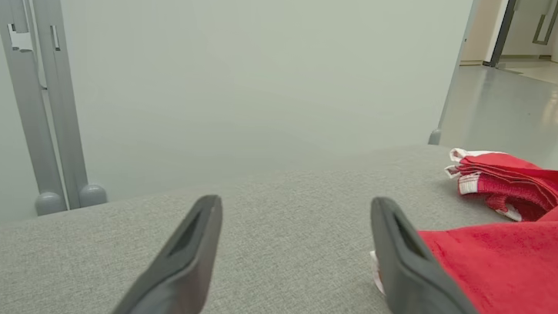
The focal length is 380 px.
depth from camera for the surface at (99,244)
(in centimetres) Somewhere near 31 centimetres.
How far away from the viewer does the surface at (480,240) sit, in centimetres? About 28 centimetres from the camera.
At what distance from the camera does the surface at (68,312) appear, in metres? The depth is 0.24 metres.
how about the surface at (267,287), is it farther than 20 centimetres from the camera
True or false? true
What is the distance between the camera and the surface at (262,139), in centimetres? That's 84 centimetres.
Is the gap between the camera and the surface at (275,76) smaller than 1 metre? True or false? true
